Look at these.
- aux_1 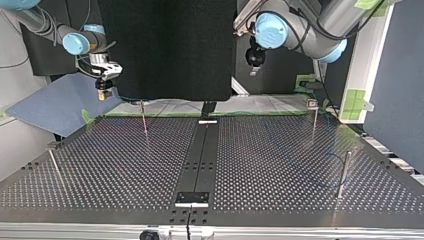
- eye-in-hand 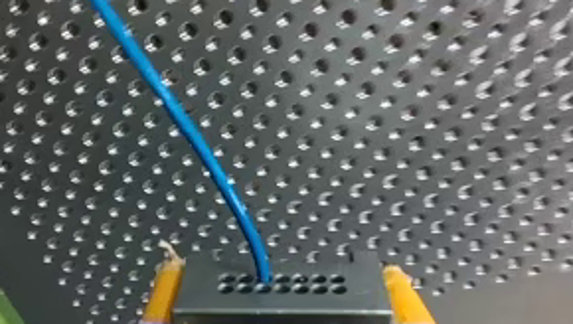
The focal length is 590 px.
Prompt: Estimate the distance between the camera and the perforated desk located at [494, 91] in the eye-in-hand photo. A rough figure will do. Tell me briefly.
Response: The depth is 31 cm.

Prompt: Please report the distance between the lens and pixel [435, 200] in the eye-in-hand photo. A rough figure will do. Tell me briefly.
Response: Roughly 36 cm.

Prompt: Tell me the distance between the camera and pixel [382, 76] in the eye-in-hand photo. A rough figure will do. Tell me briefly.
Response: Approximately 32 cm.

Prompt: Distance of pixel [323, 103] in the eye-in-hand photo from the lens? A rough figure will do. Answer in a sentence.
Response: The camera is 33 cm from pixel [323, 103] in the eye-in-hand photo.

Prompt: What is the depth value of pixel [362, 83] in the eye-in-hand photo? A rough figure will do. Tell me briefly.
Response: 32 cm from the camera.

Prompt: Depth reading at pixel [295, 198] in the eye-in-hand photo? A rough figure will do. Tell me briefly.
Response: Roughly 36 cm from the viewpoint.

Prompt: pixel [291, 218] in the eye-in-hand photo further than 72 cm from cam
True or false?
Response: false

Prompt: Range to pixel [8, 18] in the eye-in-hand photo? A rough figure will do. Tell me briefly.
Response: Pixel [8, 18] in the eye-in-hand photo sits about 31 cm away.

